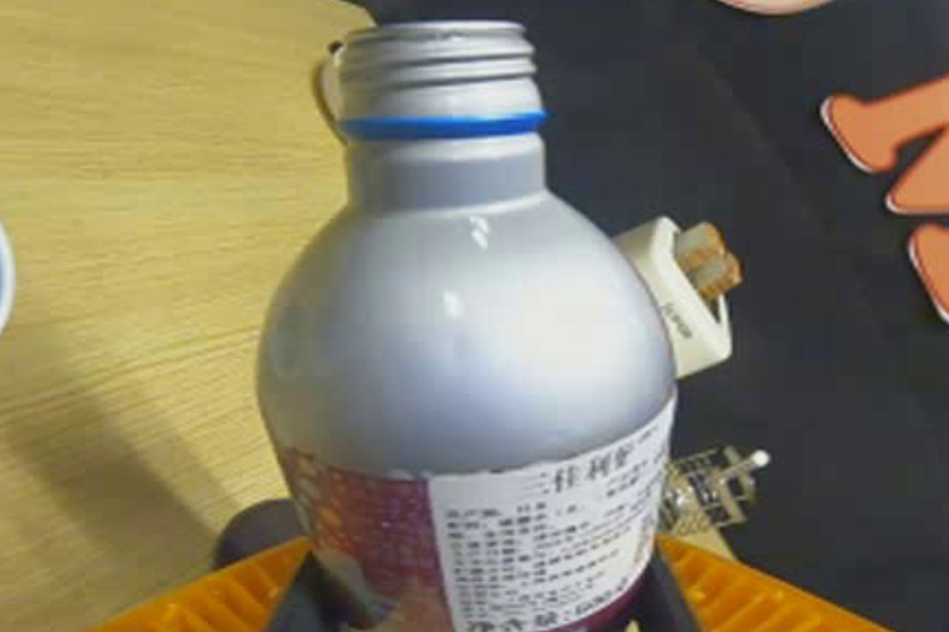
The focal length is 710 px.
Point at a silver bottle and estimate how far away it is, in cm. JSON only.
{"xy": [466, 366], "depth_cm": 9.1}
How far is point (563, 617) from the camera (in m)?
0.112
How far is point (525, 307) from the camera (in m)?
0.094
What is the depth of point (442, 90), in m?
0.092
